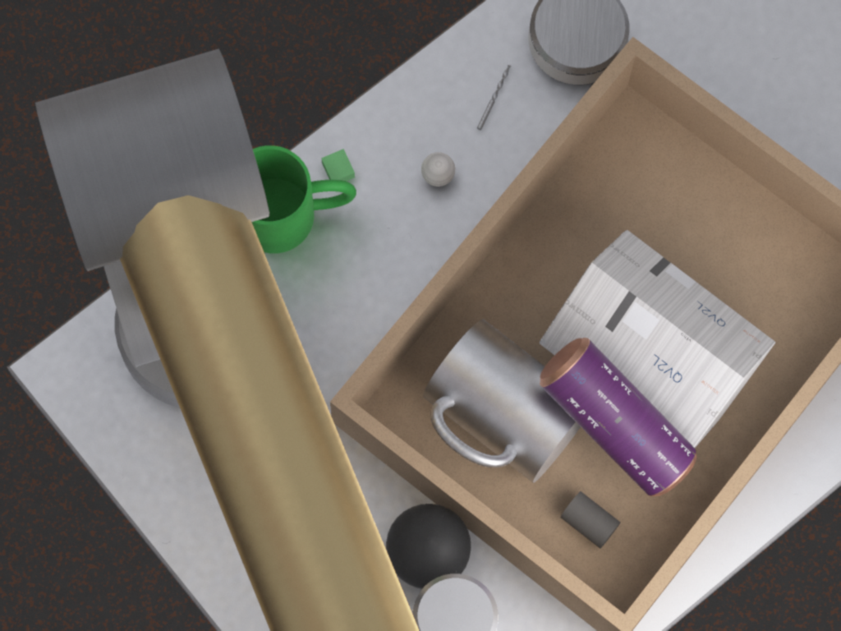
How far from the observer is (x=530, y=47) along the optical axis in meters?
2.199

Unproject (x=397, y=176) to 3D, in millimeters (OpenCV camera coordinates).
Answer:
(-20, -118, 2177)

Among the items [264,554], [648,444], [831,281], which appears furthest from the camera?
[831,281]

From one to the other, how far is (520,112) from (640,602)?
44.8 cm

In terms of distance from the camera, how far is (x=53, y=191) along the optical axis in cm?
293.0

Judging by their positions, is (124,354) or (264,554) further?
(124,354)

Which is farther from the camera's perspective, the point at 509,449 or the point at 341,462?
the point at 509,449

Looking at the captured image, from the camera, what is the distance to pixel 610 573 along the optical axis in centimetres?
208.8

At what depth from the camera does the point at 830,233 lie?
7.083 feet

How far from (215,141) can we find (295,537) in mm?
233

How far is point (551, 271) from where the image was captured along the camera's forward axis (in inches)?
84.78

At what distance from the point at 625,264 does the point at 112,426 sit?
0.445 m

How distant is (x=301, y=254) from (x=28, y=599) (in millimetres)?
815

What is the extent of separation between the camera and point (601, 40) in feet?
7.130

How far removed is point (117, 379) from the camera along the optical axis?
2128mm

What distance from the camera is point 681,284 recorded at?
2067mm

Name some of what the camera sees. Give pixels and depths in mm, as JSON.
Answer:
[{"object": "box", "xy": [662, 334], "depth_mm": 2030}]

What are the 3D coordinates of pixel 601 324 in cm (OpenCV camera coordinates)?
(14.5, 0.7, 205.3)
